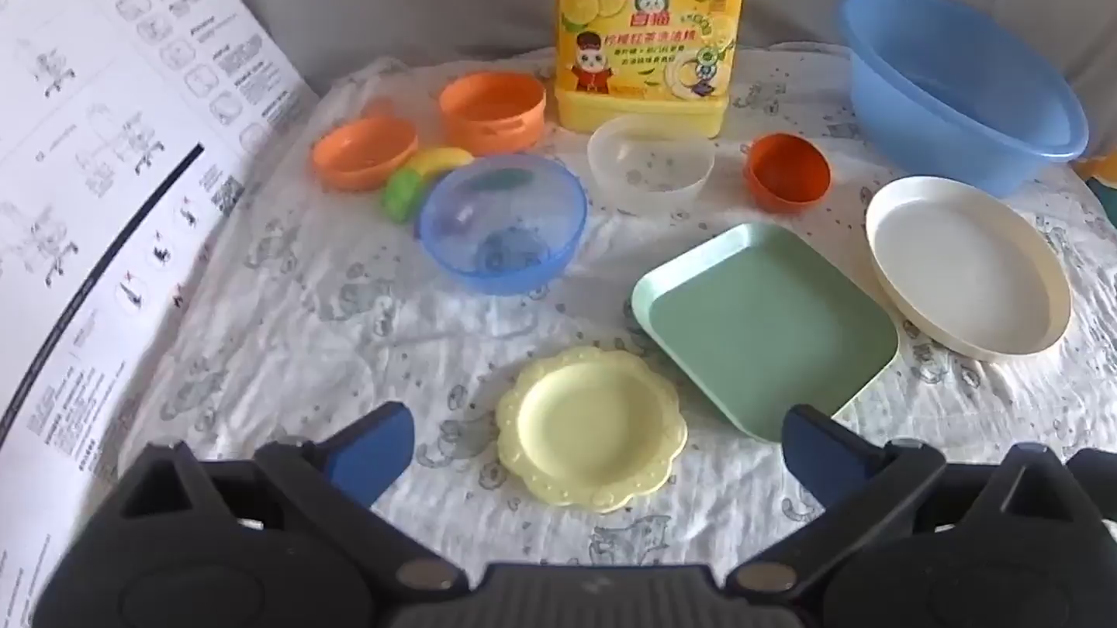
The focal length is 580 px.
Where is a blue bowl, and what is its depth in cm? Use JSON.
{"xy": [975, 98], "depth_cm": 53.1}
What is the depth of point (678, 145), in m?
0.456
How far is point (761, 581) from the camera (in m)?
0.060
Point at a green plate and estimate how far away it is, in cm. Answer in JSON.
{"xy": [755, 314], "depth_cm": 35.5}
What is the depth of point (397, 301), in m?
0.360
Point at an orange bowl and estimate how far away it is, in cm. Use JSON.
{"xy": [785, 167], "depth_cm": 42.8}
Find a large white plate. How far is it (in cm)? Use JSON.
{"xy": [962, 265], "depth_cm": 38.6}
